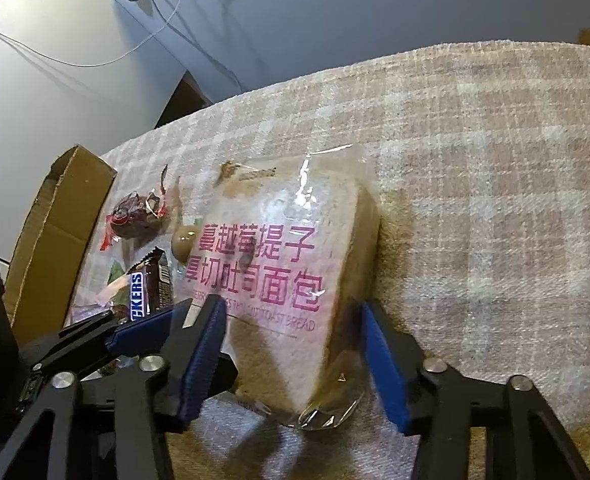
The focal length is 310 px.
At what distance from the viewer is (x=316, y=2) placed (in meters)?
0.49

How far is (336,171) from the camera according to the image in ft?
0.38

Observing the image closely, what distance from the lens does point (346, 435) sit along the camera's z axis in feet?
0.37

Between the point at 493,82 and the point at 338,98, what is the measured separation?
104 millimetres

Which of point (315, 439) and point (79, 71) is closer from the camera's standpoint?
point (315, 439)

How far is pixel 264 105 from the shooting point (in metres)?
0.23

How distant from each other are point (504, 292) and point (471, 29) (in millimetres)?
614

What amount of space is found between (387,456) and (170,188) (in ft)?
0.81

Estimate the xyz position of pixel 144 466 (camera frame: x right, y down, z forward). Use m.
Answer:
(-0.029, 0.044, 0.043)

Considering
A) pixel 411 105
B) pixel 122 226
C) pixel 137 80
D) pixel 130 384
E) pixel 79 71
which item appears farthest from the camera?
pixel 137 80

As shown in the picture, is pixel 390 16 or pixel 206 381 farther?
pixel 390 16

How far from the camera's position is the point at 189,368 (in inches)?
3.00

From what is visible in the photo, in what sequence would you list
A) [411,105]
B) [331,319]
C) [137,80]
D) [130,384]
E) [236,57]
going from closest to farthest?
[130,384] → [331,319] → [411,105] → [137,80] → [236,57]

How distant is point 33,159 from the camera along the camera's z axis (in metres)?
0.41

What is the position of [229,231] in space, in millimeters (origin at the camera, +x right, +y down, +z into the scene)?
(-29, -4, 135)

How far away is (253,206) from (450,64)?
15.5cm

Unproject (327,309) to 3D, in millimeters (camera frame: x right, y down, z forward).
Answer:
(11, 23, 103)

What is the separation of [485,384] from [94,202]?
0.38 metres

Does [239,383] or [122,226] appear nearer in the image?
[239,383]

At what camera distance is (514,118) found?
0.13 meters

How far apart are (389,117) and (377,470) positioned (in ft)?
0.59

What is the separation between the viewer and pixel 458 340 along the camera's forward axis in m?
0.11

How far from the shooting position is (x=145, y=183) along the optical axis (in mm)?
282
